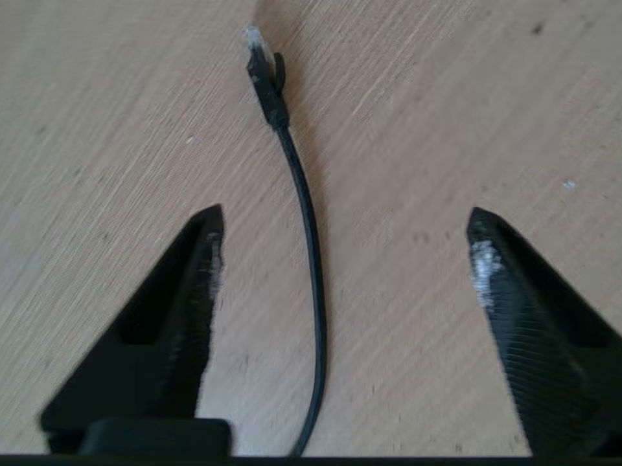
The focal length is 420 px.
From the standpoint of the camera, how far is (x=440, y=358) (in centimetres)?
20.1

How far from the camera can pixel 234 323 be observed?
0.206 metres

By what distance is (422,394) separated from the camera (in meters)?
0.205

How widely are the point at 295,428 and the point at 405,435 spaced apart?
5.5cm

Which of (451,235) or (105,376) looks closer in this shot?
(105,376)

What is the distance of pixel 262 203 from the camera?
19.3 centimetres

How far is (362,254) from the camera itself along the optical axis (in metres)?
0.194

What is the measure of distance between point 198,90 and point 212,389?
0.474ft

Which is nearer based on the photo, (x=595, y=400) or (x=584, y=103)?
(x=595, y=400)

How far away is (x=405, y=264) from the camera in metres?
0.193

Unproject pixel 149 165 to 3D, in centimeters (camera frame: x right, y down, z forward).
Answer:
(-7.4, -3.1, 19.4)

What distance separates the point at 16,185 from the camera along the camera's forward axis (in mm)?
201

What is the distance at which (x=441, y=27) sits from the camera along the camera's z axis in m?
0.174

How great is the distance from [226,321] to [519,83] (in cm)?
16.8

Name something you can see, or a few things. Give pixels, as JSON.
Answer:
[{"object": "black ethernet cable", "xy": [313, 250]}]

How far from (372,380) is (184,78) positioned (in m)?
0.165

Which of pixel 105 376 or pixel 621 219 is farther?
pixel 621 219

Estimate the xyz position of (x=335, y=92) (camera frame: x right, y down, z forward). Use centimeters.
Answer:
(1.0, -6.0, 18.2)
